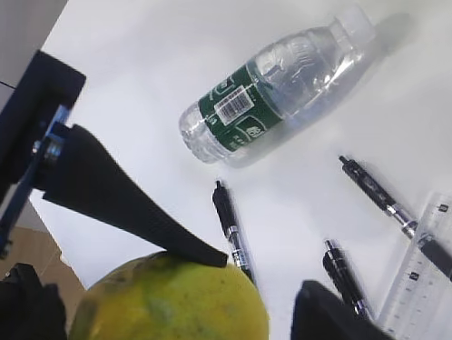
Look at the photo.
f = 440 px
* **fingertip-to-ruler lateral offset (centimeters; count right as positive):** 17
* **fingers to the ruler forward along the approach axis (centimeters):** 14
* **Vertical direction from the gripper's centerline to the ruler in wrist view:** down
